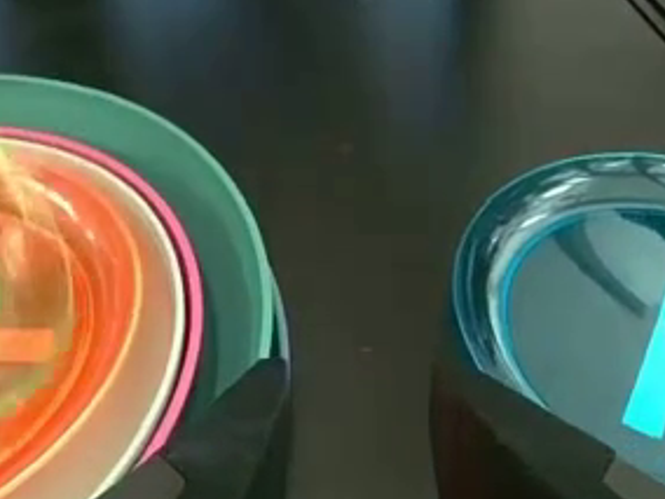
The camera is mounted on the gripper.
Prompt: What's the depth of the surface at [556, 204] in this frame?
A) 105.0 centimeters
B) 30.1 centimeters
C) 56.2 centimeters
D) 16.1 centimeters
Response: B

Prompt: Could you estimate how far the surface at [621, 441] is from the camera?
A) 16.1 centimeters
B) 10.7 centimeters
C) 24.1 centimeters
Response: C

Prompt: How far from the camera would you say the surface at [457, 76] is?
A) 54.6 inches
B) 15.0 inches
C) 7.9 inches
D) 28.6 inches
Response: B

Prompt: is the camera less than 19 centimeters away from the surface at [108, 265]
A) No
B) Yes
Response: A

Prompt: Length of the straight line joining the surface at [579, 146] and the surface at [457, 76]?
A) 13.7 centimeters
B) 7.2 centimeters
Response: B

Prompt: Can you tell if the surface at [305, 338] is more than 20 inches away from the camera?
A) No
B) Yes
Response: A

